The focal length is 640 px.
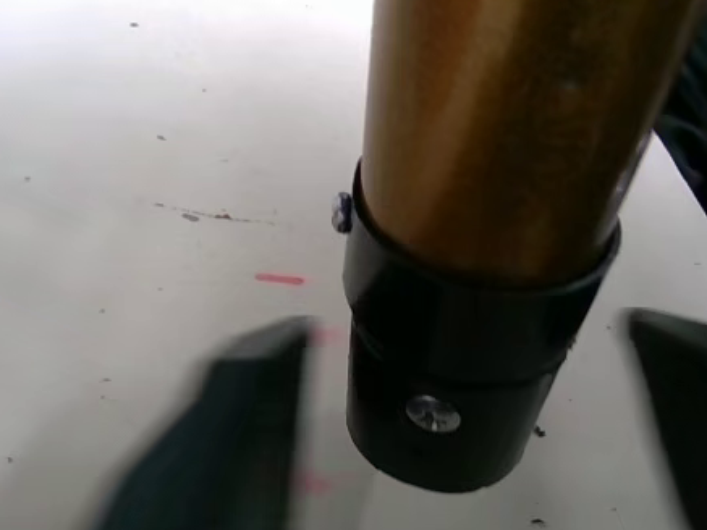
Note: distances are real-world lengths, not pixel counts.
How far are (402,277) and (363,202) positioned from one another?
0.033ft

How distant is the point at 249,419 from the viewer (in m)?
0.07

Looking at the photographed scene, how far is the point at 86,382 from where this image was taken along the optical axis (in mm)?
128

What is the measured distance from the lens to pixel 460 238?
0.06 metres

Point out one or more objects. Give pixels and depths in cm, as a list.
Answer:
- gold barrel (523, 58): 4.5 cm

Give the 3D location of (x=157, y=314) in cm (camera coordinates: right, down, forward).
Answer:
(-4.2, 1.1, 14.3)

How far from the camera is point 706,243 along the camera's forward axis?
0.19 m

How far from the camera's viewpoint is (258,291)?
5.96 inches

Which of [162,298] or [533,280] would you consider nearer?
[533,280]

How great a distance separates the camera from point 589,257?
0.06 m

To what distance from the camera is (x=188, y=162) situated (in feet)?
0.62

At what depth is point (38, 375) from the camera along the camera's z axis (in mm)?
128

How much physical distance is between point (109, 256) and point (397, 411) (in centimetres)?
10.1

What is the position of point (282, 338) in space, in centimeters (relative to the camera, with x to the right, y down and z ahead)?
(-0.9, 1.0, 8.4)

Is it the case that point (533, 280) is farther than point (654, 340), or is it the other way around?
point (654, 340)

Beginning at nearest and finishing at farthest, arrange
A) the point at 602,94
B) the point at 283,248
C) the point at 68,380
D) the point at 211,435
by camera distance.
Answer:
the point at 602,94
the point at 211,435
the point at 68,380
the point at 283,248
